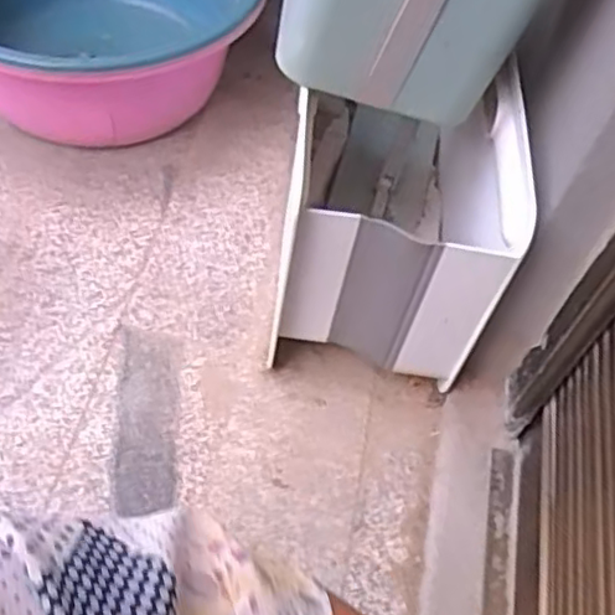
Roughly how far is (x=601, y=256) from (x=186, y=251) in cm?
49.2

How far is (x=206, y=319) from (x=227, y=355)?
0.200 ft

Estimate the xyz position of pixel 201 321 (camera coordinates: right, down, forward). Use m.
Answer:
(-0.127, 0.018, 0.897)

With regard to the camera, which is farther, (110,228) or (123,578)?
(110,228)

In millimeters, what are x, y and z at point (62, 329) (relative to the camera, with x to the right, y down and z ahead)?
(-284, 25, 857)

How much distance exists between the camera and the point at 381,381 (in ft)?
2.870

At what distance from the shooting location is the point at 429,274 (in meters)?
0.705

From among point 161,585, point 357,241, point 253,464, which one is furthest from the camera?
point 253,464

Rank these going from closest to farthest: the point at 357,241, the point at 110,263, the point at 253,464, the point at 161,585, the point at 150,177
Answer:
the point at 161,585
the point at 357,241
the point at 253,464
the point at 110,263
the point at 150,177

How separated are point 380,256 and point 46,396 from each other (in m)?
0.389

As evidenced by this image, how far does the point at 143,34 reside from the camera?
49.74 inches

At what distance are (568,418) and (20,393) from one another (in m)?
0.561

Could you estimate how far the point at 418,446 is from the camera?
82.5 centimetres

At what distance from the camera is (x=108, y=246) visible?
94.9cm

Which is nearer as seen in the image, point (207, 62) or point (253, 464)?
point (253, 464)

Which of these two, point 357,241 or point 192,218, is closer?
point 357,241

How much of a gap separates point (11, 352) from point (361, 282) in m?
0.401

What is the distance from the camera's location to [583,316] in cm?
69.4

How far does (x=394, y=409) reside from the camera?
85.5cm

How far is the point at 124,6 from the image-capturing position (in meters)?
1.221

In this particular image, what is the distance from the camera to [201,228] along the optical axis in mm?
984

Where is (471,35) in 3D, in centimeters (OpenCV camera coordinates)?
(13.9, -23.2, 68.9)

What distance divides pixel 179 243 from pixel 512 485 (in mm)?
492
